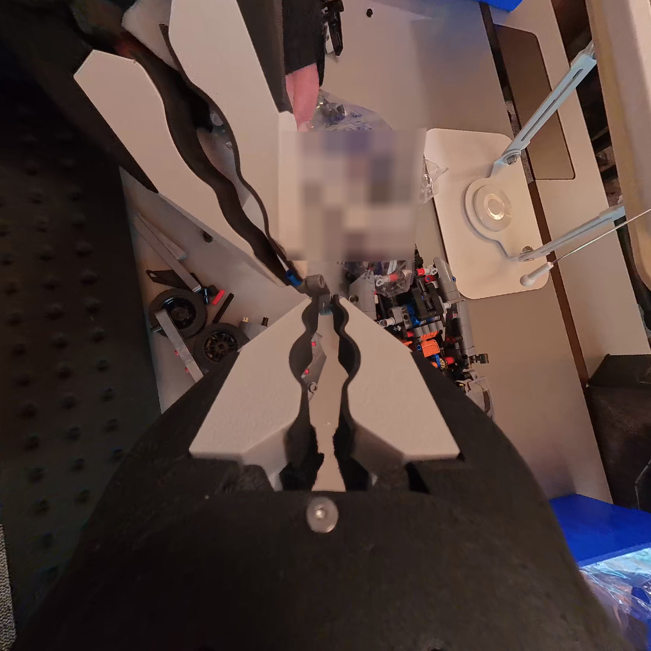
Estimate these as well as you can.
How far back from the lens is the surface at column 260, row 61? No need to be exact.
Measured from the camera, the surface at column 260, row 61 is 9 centimetres away.

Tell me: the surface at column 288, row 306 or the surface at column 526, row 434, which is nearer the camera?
Comparing the surface at column 288, row 306 and the surface at column 526, row 434, the smaller distance from the camera belongs to the surface at column 288, row 306.

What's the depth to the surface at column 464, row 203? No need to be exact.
The distance between the lens and the surface at column 464, row 203 is 35 centimetres.

